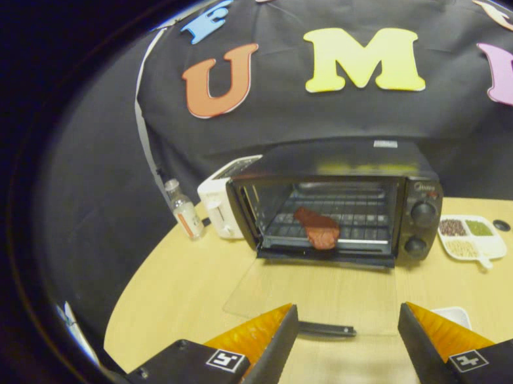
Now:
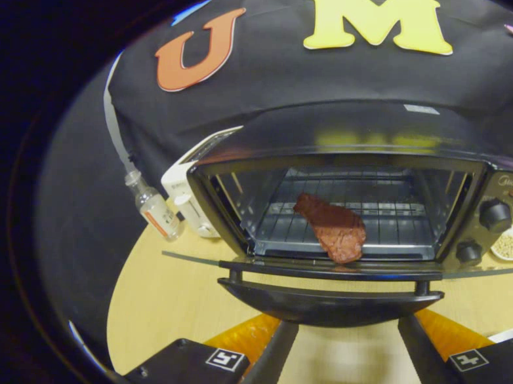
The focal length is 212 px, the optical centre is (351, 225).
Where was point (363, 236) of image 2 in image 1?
[337, 233]
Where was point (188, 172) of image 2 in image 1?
[227, 183]
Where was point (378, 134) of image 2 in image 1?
[341, 165]
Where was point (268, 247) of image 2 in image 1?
[273, 242]
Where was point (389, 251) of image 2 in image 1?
[357, 246]
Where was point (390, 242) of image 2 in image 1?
[358, 239]
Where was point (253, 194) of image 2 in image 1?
[265, 204]
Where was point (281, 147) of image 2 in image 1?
[284, 173]
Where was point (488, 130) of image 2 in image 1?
[460, 155]
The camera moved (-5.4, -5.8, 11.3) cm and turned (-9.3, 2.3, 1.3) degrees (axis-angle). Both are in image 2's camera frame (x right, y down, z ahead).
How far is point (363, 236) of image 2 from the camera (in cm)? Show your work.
Same point in image 1: (337, 233)
Lens distortion: small
Without the rotation = (337, 233) rotated by (9.3, -2.3, -1.3) degrees = (328, 199)
Disparity in y = 199 - 236 = -37 px
Pixels from centre = 199 - 225 = -26 px
Depth = (focal length * move down - pixels from centre * move ahead) / disparity = (212 * (-5.8) - (-26) * 11.3) / (-37) = (-1229.6 - (-293.8)) / (-37) = -935.8 / (-37) = 25.3 cm
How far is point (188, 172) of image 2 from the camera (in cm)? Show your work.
Same point in image 1: (227, 183)
Lens distortion: too large to triangulate
Depth by eye: about 15.6 cm
